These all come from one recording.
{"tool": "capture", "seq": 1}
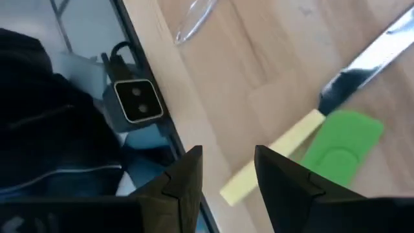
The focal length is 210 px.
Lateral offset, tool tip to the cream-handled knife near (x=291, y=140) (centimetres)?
Right by 5.1 centimetres.
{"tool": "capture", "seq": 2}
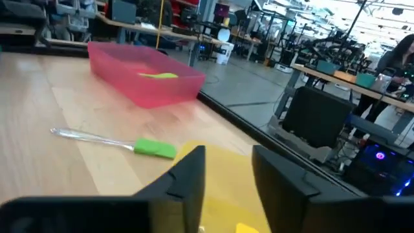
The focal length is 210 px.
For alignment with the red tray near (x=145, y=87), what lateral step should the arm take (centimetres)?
Left by 12.7 centimetres.
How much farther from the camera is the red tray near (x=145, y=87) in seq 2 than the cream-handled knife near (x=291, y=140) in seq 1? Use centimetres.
24.0 centimetres.
